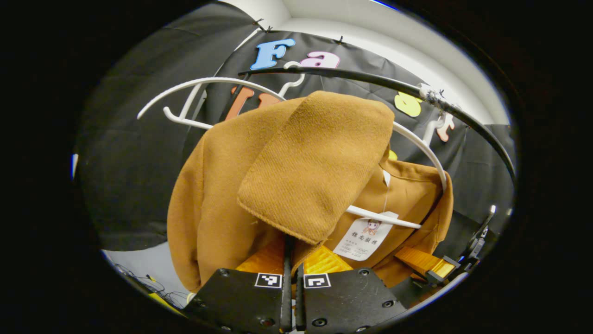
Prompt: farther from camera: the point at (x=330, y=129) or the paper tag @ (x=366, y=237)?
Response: the paper tag @ (x=366, y=237)

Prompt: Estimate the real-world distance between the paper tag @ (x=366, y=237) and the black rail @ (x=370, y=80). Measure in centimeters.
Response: 21.4 centimeters

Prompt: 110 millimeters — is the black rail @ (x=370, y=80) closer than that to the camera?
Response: nope

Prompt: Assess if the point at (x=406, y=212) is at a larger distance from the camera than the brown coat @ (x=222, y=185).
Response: yep

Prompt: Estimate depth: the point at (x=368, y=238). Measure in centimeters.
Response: 14.0 centimeters

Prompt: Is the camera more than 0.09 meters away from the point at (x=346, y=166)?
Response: nope

